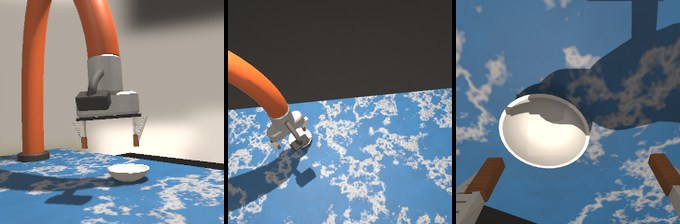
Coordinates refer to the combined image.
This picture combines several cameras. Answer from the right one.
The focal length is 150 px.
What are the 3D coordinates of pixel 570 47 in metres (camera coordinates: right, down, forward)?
(0.002, -0.050, 0.120)

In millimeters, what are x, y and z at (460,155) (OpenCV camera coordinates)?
(-118, 49, 181)

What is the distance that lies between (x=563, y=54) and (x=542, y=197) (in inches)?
7.20

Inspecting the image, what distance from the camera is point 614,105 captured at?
138 mm

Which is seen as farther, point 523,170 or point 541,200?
point 541,200

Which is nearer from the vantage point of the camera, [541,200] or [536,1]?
[536,1]

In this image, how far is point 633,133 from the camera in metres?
0.15

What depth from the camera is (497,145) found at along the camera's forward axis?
0.17 m

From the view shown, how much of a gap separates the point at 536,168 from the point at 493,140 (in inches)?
2.24

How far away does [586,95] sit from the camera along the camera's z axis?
5.36 inches

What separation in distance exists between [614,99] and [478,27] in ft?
0.40

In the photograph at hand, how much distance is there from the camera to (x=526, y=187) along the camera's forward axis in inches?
7.84

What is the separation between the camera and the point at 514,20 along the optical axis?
11.5 cm

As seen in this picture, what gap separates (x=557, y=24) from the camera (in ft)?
0.37

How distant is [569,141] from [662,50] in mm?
113

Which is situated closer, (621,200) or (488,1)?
(488,1)

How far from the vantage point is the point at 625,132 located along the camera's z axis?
15.1 centimetres
